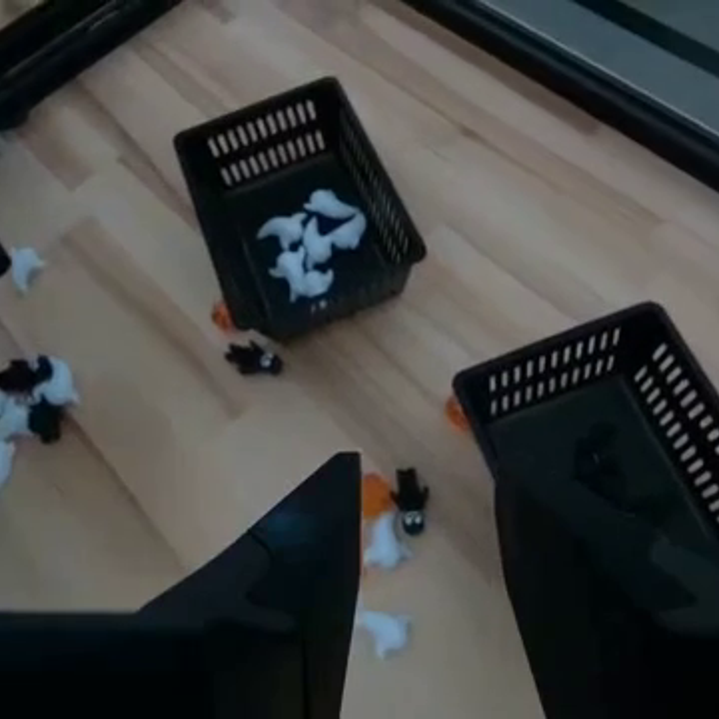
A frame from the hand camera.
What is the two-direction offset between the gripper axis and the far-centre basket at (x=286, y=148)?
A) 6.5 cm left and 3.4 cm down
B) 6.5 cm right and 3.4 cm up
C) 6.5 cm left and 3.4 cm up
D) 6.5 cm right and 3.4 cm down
C

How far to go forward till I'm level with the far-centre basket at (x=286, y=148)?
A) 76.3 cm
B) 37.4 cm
B

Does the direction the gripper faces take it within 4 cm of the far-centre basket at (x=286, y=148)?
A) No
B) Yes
A

